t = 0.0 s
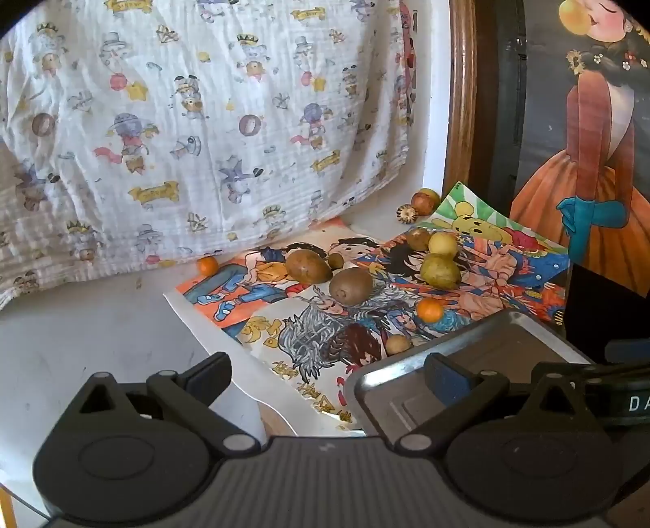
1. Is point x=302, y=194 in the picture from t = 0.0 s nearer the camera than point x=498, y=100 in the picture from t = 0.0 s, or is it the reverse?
point x=302, y=194 in the picture from t = 0.0 s
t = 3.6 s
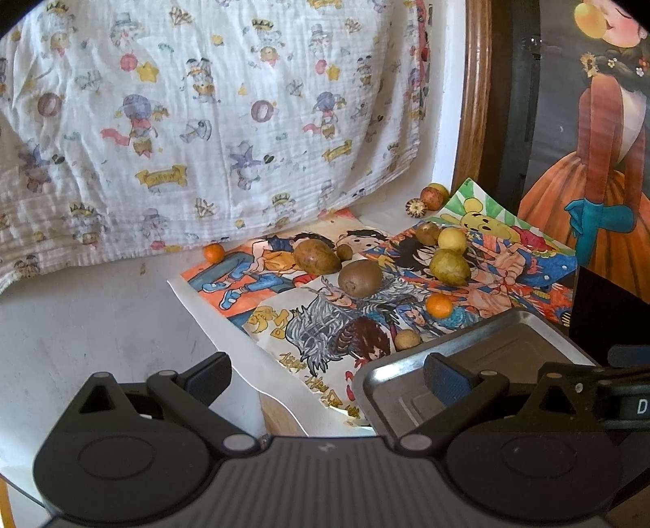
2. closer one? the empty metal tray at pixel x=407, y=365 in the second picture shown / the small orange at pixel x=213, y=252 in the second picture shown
empty metal tray
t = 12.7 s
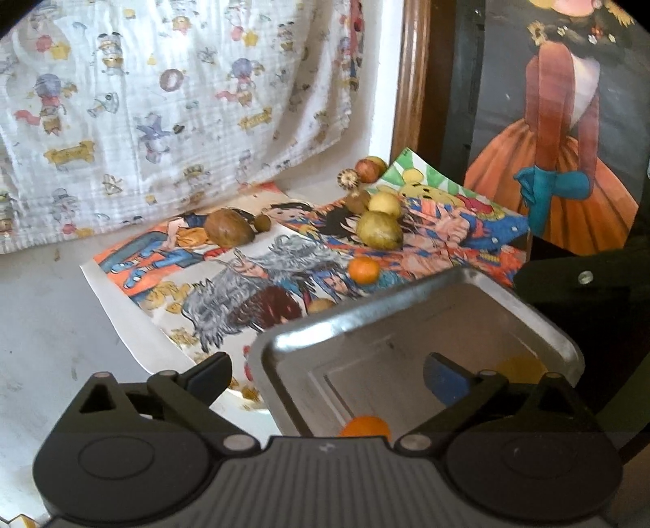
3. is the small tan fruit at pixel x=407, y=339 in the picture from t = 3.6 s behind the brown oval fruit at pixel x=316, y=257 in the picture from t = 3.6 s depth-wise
no
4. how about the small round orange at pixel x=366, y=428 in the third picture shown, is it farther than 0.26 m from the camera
no
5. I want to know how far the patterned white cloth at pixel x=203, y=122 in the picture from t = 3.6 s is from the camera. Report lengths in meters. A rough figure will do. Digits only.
0.34
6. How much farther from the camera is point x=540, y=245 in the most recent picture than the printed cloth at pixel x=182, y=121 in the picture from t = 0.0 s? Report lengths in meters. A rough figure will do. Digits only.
0.44
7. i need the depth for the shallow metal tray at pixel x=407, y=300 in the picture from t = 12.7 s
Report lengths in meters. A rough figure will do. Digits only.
0.31
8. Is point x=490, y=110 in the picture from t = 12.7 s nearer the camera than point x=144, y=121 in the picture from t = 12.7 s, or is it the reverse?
point x=144, y=121 in the picture from t = 12.7 s
